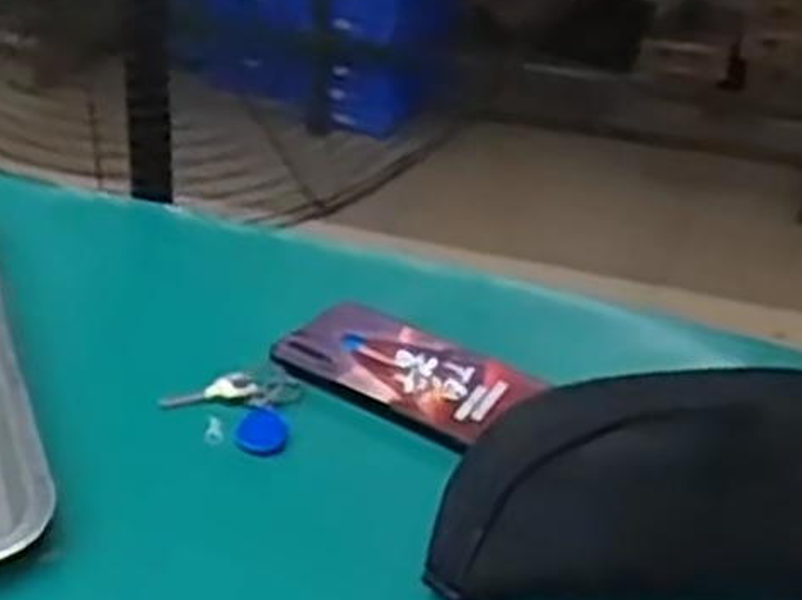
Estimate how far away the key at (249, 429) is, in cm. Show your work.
Opposite edges: (159, 405), (290, 435)
True size ≈ 7.3 cm
Size in the image = sqrt((290 - 159)^2 + (435 - 405)^2) = 134 px
Focal length ≈ 1360 px
Depth = focal length * true size / size in the image = 1360 * 7.3 / 134 = 74.1 cm
